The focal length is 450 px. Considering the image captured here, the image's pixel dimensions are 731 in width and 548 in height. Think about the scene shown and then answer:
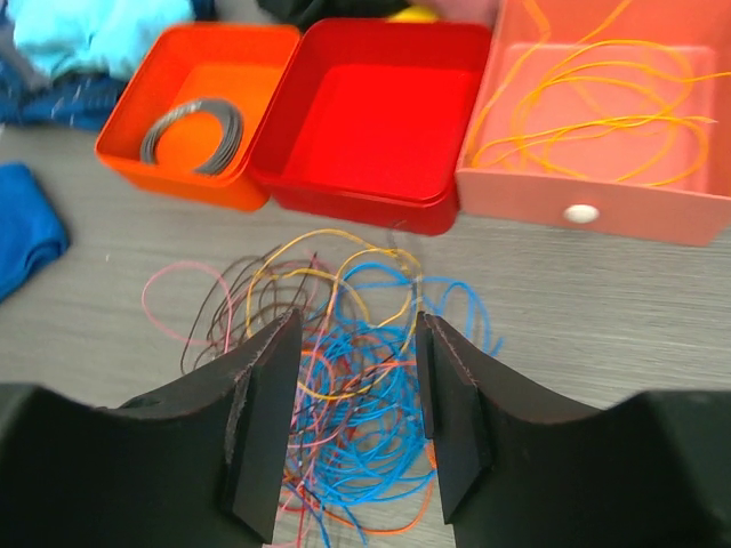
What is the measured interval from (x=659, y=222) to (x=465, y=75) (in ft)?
0.75

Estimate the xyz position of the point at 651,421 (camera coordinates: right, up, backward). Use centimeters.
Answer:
(2.3, -1.2, -3.6)

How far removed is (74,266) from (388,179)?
0.35m

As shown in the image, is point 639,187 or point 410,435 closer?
point 639,187

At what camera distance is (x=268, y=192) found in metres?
0.41

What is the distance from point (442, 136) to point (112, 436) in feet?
1.36

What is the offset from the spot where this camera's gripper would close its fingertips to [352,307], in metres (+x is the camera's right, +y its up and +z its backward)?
(-0.010, -0.011, -0.231)

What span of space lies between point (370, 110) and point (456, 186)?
0.16 m

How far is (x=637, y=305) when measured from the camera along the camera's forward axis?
0.33 metres

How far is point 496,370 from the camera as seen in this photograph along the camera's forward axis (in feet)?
0.31

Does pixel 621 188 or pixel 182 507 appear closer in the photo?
pixel 182 507

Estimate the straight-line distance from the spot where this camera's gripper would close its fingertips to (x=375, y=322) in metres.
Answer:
0.22

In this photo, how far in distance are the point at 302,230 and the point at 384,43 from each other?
20.2 centimetres

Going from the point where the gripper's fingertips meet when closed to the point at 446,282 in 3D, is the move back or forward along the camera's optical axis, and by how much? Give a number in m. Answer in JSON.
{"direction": "forward", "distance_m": 0.220}

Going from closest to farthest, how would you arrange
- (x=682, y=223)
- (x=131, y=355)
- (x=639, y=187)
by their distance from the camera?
(x=639, y=187), (x=682, y=223), (x=131, y=355)

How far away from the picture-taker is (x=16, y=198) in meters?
0.50

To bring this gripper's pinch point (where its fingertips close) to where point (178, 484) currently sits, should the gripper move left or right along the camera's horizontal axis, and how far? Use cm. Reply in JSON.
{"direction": "left", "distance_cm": 2.2}

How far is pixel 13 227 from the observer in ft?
1.61

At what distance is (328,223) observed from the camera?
1.374 feet

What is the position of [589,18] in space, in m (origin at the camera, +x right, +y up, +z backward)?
(0.197, 0.225, -0.391)

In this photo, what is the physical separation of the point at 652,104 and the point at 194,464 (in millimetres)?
450

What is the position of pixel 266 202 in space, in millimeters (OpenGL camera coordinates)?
(-100, 71, -446)

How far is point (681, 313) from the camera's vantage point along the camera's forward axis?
317 millimetres

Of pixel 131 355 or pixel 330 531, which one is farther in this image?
pixel 131 355

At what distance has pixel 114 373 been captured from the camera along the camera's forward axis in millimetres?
417

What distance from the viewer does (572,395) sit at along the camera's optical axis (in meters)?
0.32

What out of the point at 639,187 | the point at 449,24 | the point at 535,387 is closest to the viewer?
the point at 535,387
